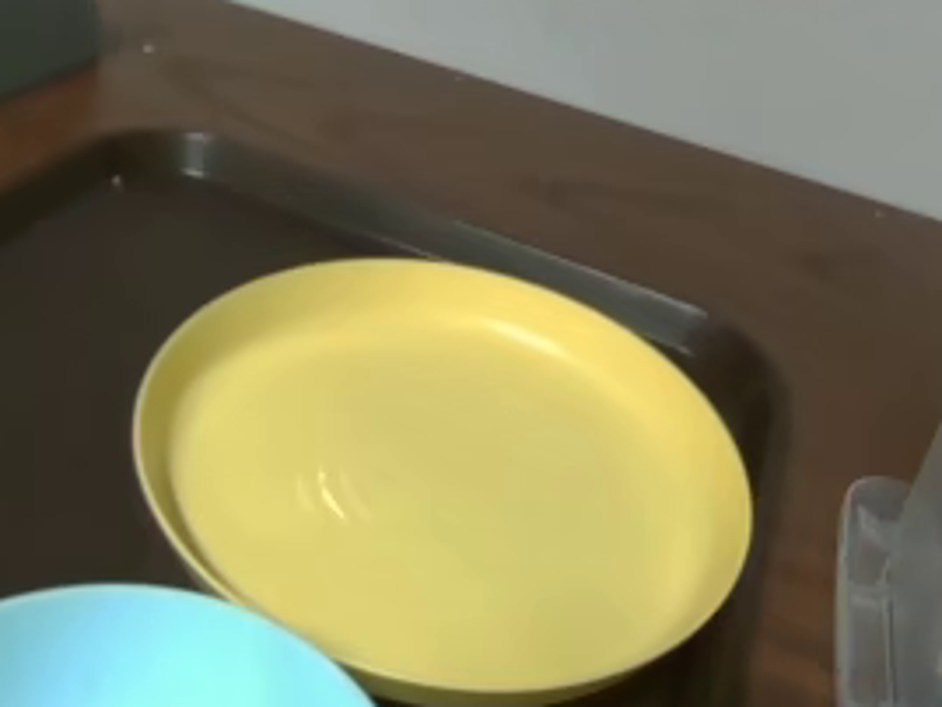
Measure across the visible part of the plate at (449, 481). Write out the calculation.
Actual size ≈ 18.0 cm
Edge pixels: (193, 318), (692, 629)
Size in pixels = √((692 - 193)² + (629 - 318)²) = 588 px
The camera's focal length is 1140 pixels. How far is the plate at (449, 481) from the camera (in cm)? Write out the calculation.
Distance from the camera = focal length · actual size / size in pixels = 1140 · 18.0 / 588 = 34.9 cm
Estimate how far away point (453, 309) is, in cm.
41.3
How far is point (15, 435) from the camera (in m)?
0.337
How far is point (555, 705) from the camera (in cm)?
29.0
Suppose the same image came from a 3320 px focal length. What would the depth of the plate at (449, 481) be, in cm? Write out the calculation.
Distance from the camera = focal length · actual size / size in pixels = 3320 · 18.0 / 588 = 101.6 cm
